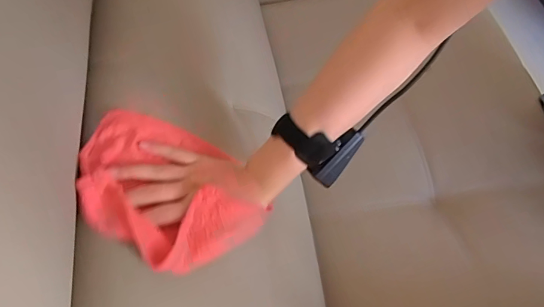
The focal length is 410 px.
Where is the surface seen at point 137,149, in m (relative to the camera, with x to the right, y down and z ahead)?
(-0.137, -0.005, 0.418)

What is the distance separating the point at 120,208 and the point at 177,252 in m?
0.065

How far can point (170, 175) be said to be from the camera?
1.344ft

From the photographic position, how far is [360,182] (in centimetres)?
66.7

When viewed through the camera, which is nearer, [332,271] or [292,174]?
[292,174]

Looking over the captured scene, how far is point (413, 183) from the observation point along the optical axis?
66.7 cm

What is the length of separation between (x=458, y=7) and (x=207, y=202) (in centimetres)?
27.6

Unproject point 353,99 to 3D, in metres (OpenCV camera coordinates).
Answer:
(0.078, -0.051, 0.391)

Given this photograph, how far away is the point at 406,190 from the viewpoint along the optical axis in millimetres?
662

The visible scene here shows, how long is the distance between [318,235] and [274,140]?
0.833ft

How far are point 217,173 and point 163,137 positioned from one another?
0.074 meters

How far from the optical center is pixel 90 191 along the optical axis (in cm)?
36.0

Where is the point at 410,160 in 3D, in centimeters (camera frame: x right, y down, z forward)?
(23.3, 1.3, 68.8)

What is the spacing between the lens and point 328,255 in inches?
23.87

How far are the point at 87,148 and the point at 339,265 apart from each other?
38.0cm

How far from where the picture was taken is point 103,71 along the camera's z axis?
0.850 m

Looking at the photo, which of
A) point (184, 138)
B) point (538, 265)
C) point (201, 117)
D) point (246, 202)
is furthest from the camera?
point (201, 117)

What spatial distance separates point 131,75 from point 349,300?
0.622 meters

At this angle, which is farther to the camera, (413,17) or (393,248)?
(393,248)

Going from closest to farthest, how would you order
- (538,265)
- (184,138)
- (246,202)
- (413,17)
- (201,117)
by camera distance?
1. (413,17)
2. (246,202)
3. (184,138)
4. (538,265)
5. (201,117)

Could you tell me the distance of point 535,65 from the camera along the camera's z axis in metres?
1.452

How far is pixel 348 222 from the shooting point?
0.631 metres

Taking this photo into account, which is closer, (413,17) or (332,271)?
(413,17)
